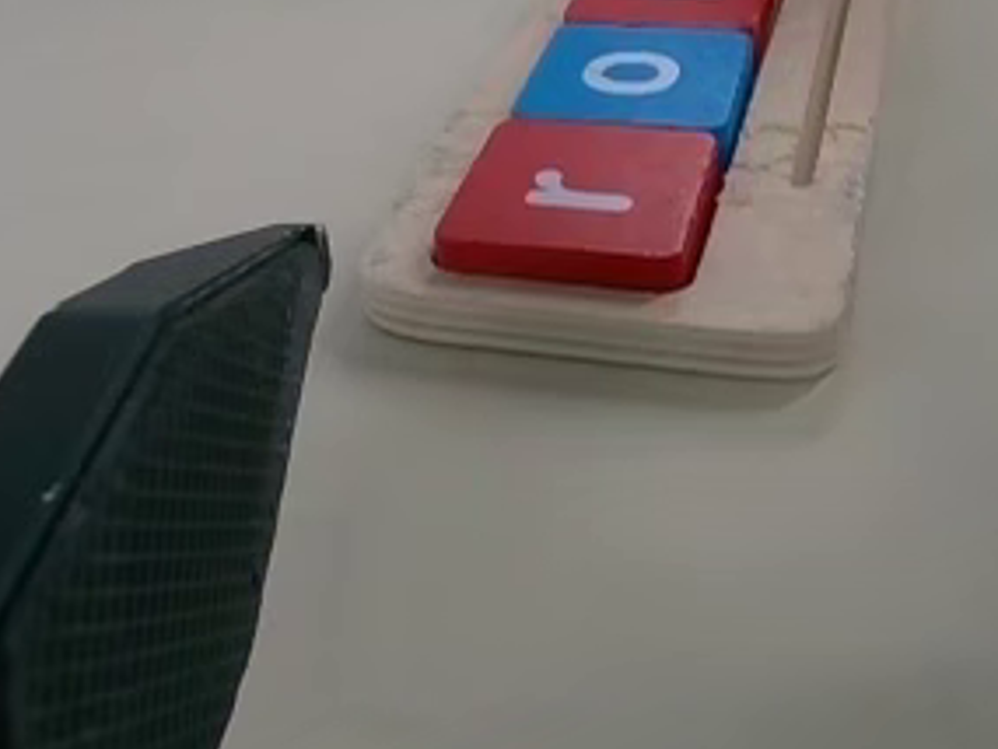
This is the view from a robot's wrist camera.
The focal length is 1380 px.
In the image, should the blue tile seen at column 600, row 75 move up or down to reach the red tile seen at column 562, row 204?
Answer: down
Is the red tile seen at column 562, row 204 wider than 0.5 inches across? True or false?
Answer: true
